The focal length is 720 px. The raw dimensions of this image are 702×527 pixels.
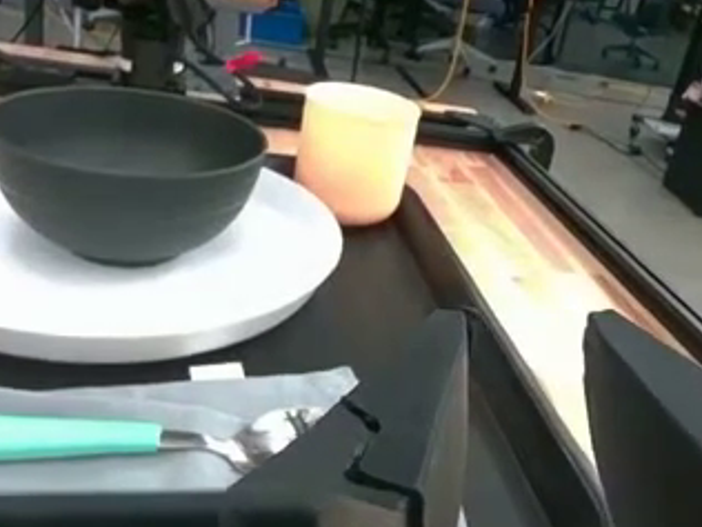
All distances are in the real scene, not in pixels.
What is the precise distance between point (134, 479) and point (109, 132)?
0.890 feet

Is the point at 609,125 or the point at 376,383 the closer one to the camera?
the point at 376,383

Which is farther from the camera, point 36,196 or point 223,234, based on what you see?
point 223,234

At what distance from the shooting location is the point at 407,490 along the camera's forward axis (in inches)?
2.43

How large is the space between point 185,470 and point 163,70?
0.49m

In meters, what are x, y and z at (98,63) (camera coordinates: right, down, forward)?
(-0.254, -0.206, 0.784)

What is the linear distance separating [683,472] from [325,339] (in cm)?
34.3

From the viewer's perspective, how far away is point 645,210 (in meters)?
3.10

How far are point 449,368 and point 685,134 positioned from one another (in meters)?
3.71

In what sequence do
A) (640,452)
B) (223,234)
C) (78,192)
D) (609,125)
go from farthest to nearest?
(609,125), (223,234), (78,192), (640,452)

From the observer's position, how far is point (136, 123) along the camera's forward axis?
506 mm

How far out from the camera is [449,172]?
2.353 feet

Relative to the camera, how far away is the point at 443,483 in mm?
80

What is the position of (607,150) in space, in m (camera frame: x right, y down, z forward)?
(1.452, -0.641, 3.899)

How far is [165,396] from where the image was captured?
34.5 centimetres

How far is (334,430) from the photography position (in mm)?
71

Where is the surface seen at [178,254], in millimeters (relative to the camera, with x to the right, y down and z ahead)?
(-99, -6, 449)

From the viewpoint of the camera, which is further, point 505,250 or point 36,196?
point 505,250

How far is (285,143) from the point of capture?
70.8 centimetres

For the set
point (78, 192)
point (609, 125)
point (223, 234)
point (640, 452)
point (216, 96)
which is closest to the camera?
point (640, 452)

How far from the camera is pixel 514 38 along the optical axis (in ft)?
15.28

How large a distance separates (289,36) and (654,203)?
2.46 m

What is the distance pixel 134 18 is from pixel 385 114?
0.952ft
